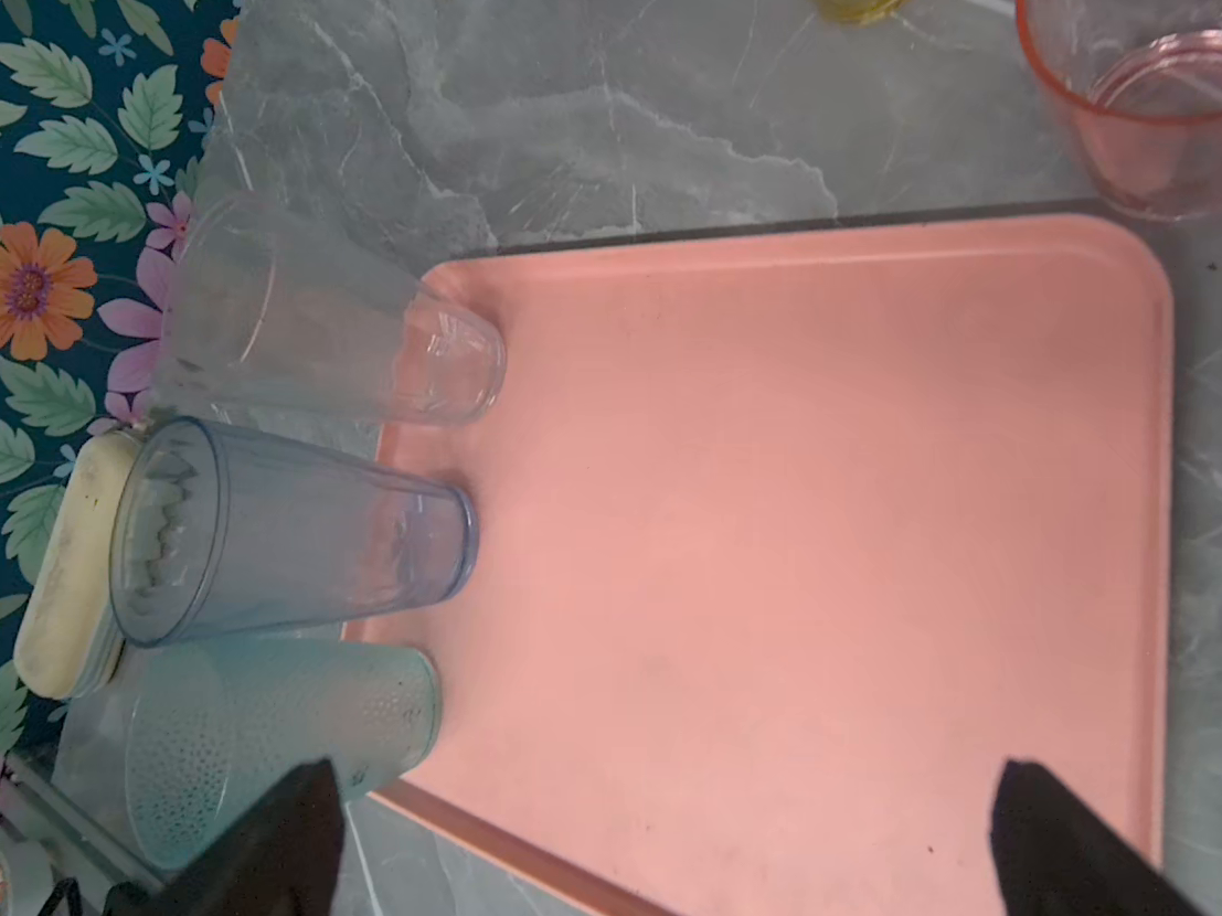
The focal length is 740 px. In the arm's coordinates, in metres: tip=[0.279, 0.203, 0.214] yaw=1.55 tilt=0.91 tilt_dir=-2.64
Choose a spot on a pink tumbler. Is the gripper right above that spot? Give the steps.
Pink tumbler: at (1217, 0)
Spot straight below the gripper: (962, 695)
Offset right in the image ≈ 0.107 m
Offset up in the image ≈ 0.213 m
Image right, in the arm's axes = (cos(yaw), sin(yaw)) = (cos(1.55), sin(1.55)) = (0.021, 1.000)
Image up, in the arm's axes = (-sin(yaw), cos(yaw)) = (-1.000, 0.021)
Move = offset right * image right + offset up * image up = 0.107 * (0.021, 1.000) + 0.213 * (-1.000, 0.021) = (-0.211, 0.111) m
Goal = tip + move = (0.279, 0.203) + (-0.211, 0.111) = (0.068, 0.314) m
Distance to move = sqrt((-0.211)^2 + 0.111^2) = 0.238 m
Lined up (within 0.02 m)? 0.238 >= 0.02, so no
